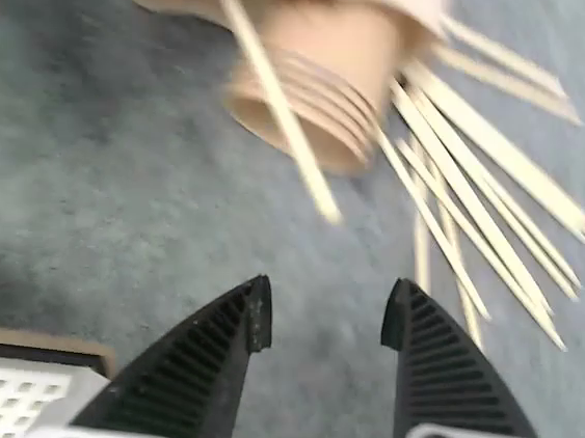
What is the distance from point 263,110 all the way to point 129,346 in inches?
5.53

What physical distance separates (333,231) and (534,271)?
157 mm

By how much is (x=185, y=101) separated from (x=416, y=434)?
0.215 meters

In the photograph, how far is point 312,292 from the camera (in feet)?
0.911

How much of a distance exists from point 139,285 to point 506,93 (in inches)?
10.54

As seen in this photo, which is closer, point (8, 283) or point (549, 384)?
point (8, 283)

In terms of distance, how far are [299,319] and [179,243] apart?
3.25 inches

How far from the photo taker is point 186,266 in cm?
25.3

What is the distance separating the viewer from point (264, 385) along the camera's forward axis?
0.270 meters

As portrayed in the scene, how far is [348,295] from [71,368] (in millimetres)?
153

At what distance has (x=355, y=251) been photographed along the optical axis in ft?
0.939

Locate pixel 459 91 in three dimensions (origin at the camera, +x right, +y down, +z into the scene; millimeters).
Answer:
(110, -84, 310)

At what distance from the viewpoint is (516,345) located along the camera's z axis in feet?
1.084

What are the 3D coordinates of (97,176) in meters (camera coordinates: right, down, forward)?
(-0.098, -0.021, 0.237)

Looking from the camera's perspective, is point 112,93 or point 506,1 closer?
point 112,93

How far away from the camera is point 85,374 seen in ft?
0.766

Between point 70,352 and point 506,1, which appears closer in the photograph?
point 70,352

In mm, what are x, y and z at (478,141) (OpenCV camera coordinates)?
(124, -52, 314)

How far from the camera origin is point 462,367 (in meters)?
0.095

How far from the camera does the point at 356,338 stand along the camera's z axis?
288 millimetres

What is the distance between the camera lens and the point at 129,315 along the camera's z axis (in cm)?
24.4
